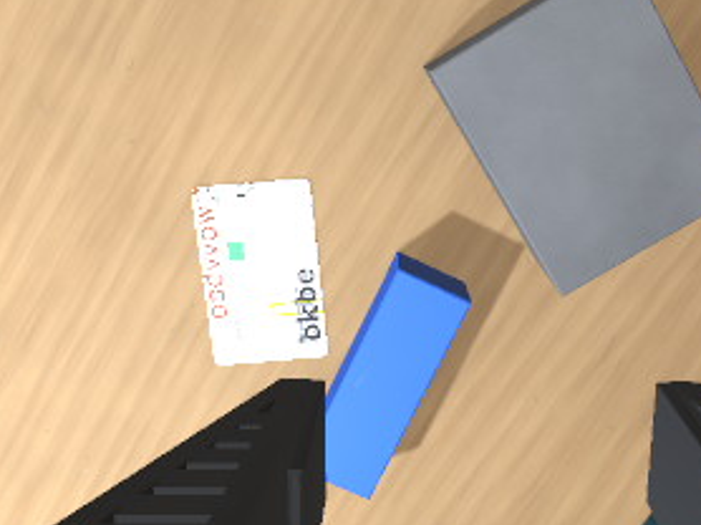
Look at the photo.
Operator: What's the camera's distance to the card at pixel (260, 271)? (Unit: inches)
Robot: Close to 16.1 in.
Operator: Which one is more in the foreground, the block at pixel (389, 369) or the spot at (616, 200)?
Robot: The spot at (616, 200), I think.
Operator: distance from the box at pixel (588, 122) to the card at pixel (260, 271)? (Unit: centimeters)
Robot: Roughly 16.8 cm.
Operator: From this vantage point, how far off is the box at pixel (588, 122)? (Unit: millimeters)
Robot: Its depth is about 321 mm.
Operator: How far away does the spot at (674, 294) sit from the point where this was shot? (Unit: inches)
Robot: Roughly 16.0 in.
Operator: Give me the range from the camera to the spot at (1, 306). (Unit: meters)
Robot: Around 0.420 m.
